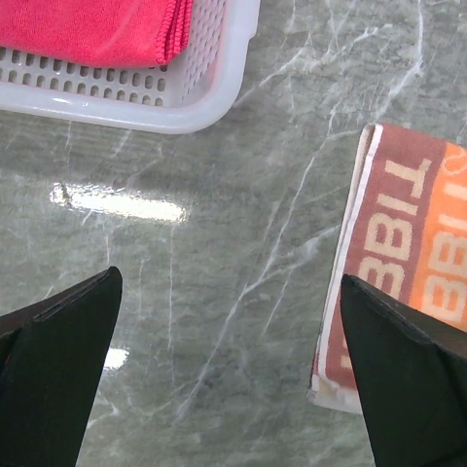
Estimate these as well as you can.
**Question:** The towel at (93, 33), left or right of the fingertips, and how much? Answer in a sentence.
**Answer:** Seen from the wrist camera, the towel at (93, 33) is offset from the fingertips by 4.1 in to the left.

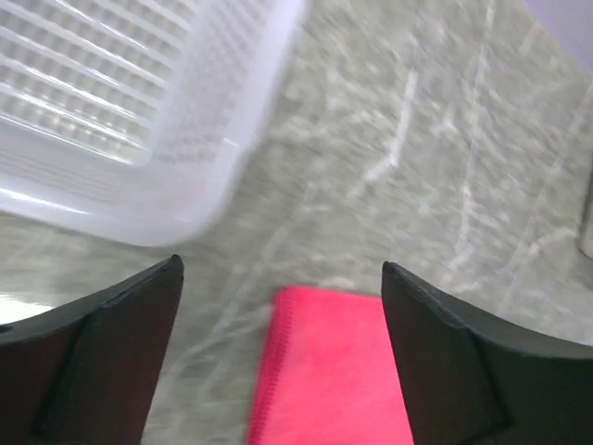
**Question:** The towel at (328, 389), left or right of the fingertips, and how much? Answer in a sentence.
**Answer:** Seen from the wrist camera, the towel is offset from the fingertips by 1.4 in to the right.

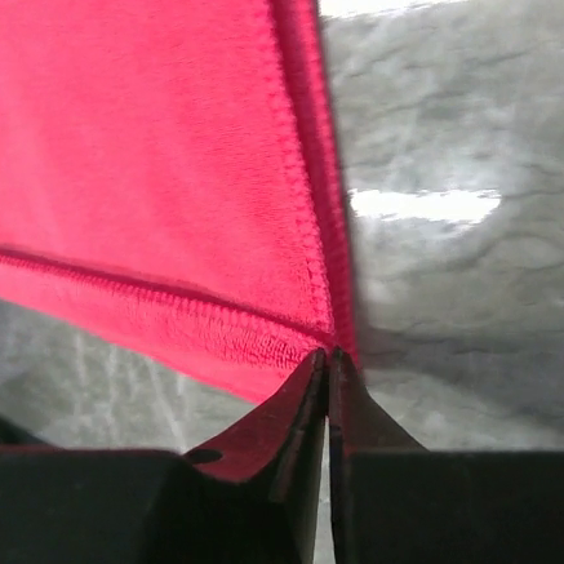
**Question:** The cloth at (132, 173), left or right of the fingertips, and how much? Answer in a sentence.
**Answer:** Seen from the wrist camera, the cloth is offset from the fingertips by 2.8 in to the left.

